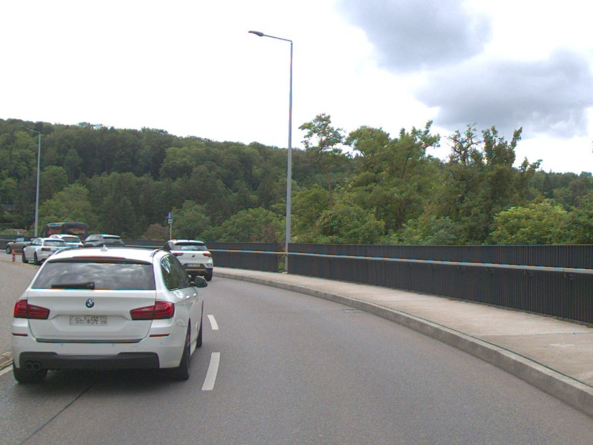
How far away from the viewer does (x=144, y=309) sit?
7976mm

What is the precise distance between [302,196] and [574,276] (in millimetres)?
35909

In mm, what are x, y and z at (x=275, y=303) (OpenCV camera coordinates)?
(-555, 2014, 21444)

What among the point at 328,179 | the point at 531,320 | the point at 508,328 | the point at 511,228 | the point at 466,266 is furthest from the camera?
the point at 328,179

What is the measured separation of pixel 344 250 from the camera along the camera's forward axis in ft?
100.0

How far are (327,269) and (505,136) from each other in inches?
360

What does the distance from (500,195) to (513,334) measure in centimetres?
1532

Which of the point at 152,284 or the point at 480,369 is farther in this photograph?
the point at 480,369

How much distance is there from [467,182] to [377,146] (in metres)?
11.9

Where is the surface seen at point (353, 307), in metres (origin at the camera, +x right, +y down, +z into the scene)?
(1.39, 1.99, 20.11)

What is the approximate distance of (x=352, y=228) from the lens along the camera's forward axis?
3709 centimetres

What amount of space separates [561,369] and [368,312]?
31.9 feet

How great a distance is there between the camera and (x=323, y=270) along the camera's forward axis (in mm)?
32787

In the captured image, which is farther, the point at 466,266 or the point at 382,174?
the point at 382,174

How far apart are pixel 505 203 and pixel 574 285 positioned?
12.6 metres

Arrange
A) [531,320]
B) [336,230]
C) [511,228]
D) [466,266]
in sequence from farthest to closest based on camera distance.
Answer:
[336,230] → [511,228] → [466,266] → [531,320]

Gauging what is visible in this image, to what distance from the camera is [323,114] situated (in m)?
46.9

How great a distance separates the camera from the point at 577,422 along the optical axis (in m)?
7.02

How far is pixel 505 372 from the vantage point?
9.67 metres

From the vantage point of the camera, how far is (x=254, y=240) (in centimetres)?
4942

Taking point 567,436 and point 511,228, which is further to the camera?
point 511,228

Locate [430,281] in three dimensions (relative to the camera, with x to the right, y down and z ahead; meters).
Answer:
(3.73, 1.56, 22.64)

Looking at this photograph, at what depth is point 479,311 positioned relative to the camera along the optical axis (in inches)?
648
